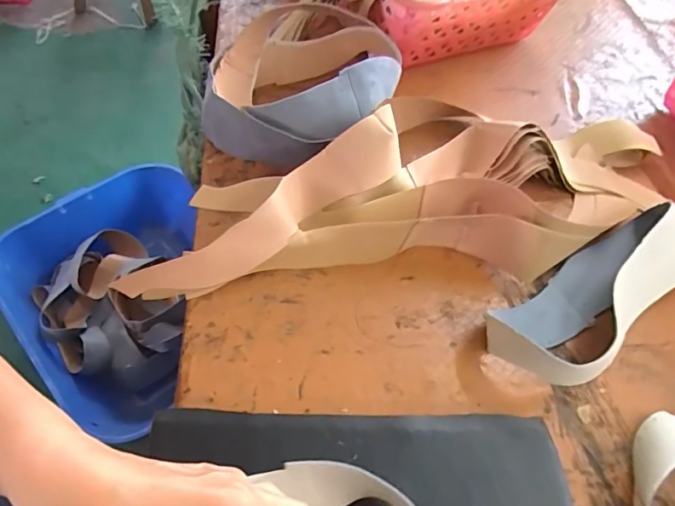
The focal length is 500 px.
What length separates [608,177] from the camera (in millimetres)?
626

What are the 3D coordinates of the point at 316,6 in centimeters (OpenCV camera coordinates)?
(-2.8, -29.0, 59.1)

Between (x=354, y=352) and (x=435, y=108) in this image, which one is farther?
(x=435, y=108)

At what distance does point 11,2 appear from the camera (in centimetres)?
157.3

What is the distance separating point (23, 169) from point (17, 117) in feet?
0.564

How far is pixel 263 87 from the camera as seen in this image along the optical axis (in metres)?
0.636

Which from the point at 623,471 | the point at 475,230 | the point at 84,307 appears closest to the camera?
the point at 623,471

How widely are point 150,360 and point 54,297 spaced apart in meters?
0.264

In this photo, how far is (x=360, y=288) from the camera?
0.485m

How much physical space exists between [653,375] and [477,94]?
400 mm

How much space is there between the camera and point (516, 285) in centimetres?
51.5

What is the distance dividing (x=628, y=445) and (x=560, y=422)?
55 millimetres

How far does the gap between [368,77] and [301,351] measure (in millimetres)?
294

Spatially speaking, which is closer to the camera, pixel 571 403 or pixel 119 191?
pixel 571 403

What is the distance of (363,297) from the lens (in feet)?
1.568

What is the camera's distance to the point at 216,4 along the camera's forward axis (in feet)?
2.502

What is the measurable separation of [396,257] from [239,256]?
0.163 metres

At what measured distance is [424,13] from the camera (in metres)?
0.605

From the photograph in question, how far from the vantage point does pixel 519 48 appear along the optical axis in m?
0.765

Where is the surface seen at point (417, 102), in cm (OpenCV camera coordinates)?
(9.0, -17.6, 60.0)

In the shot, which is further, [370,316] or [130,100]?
[130,100]

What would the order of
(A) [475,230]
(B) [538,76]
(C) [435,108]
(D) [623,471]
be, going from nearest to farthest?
(D) [623,471], (A) [475,230], (C) [435,108], (B) [538,76]

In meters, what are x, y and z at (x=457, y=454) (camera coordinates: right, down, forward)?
(0.089, 0.154, 0.389)
